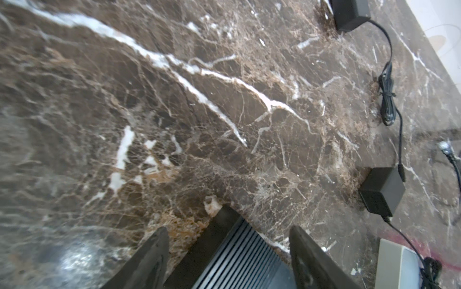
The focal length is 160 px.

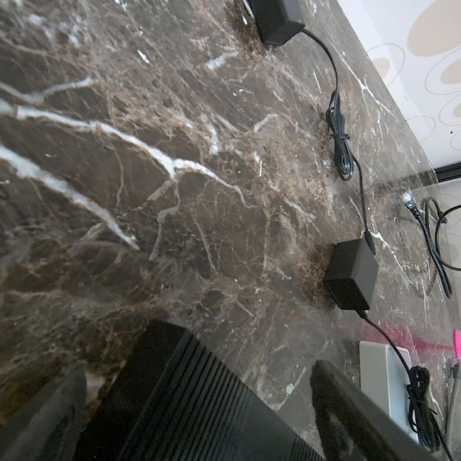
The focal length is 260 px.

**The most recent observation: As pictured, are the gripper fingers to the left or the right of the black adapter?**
Left.

